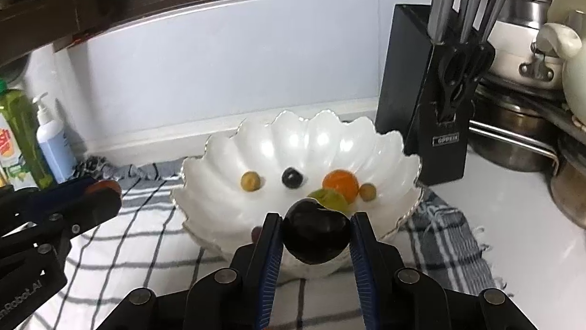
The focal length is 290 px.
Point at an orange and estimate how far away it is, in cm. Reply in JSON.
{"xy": [339, 180], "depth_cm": 34.3}
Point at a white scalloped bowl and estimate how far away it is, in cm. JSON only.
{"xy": [221, 212], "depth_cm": 33.9}
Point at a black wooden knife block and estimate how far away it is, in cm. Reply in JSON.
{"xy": [429, 86], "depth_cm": 31.4}
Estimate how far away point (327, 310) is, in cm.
23.6
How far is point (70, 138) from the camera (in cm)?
43.4
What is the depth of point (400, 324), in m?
0.065
